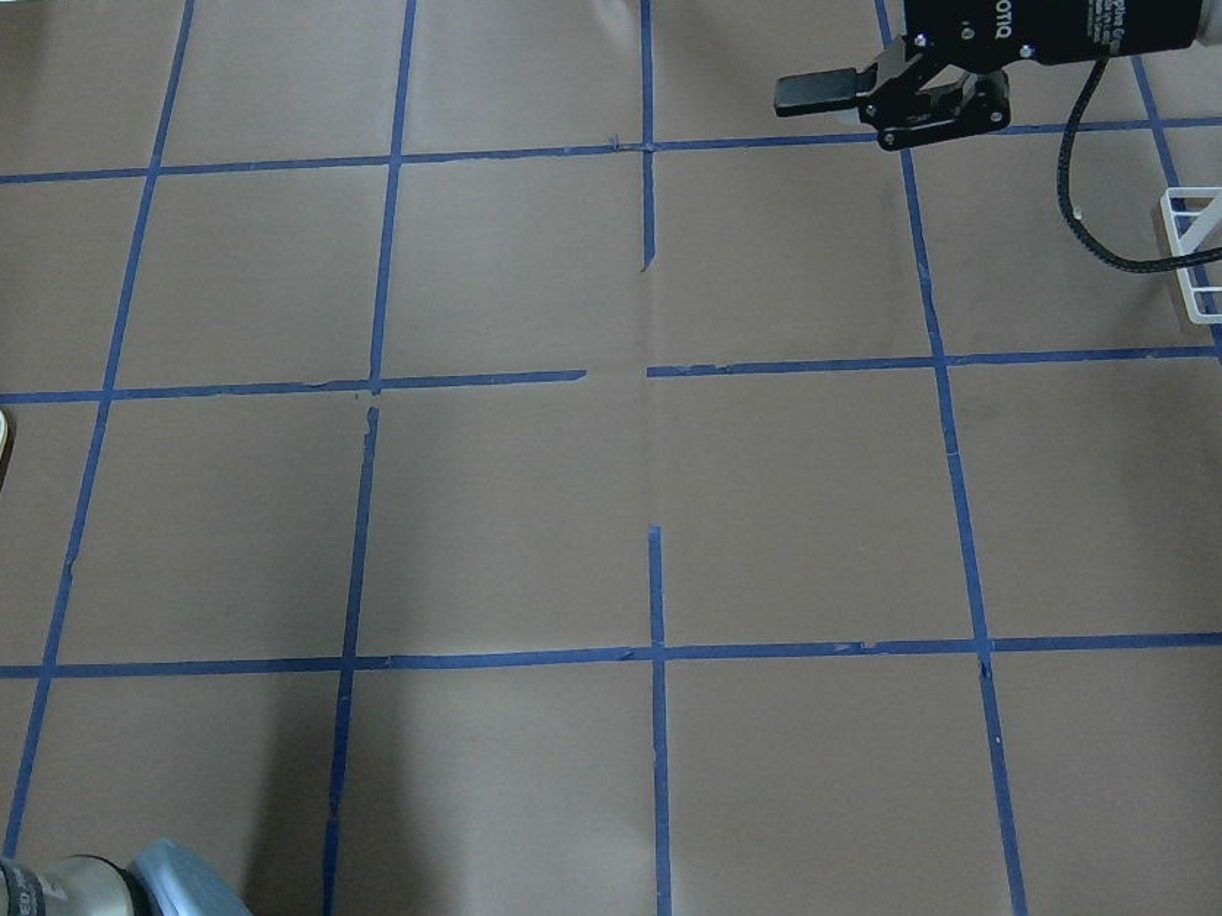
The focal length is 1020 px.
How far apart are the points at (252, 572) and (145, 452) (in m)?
0.15
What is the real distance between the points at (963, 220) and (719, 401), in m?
0.29
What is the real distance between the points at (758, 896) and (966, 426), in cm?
39.7
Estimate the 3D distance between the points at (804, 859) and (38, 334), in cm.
79.8
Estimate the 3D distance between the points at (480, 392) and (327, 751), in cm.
30.8
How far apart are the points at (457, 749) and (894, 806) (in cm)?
32.2
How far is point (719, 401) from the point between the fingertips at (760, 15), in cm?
44.9
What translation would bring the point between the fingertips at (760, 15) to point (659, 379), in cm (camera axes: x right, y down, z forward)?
-3.3, 15.9, 42.5
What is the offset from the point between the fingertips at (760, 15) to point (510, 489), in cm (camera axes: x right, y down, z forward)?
-15.7, 25.0, 39.0
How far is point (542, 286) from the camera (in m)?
0.93
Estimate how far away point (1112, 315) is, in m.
0.88
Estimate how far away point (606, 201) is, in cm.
95.8
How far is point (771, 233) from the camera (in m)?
0.94
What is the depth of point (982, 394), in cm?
86.1
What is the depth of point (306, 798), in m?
0.75
